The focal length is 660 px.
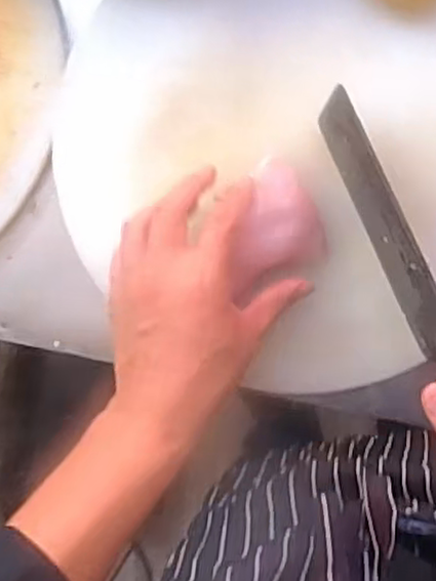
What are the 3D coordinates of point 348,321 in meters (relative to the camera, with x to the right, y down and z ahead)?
(0.098, 0.022, 0.497)

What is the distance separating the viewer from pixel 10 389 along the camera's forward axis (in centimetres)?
132.4

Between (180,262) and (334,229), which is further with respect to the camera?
(334,229)

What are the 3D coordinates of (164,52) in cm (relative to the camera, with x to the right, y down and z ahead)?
(-4.2, -18.5, 50.7)

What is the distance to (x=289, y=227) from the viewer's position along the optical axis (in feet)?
1.54

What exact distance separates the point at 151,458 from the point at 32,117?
0.27m

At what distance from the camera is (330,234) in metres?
0.49

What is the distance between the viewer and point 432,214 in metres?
0.47

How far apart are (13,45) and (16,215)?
132 mm

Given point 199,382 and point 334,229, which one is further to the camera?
point 334,229

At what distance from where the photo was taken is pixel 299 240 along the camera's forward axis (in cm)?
47.3

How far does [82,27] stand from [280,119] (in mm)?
174

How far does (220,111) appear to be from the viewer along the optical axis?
1.642 feet

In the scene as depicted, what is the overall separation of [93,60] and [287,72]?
153mm

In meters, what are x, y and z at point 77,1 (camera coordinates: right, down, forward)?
(-0.112, -0.230, 0.521)

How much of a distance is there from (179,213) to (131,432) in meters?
0.14

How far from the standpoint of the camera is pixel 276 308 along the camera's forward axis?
46.4cm

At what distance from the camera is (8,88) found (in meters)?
0.53

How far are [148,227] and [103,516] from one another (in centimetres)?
16.8

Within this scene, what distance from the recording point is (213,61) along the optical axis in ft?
1.64

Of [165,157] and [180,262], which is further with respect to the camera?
[165,157]
